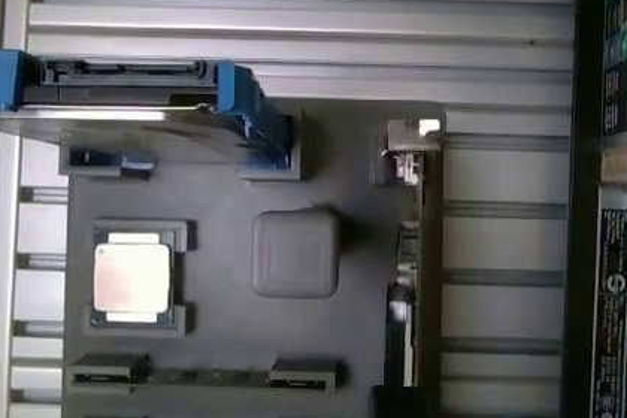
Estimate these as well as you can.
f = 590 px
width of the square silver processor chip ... 4.2 cm
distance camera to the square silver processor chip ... 32.3 cm
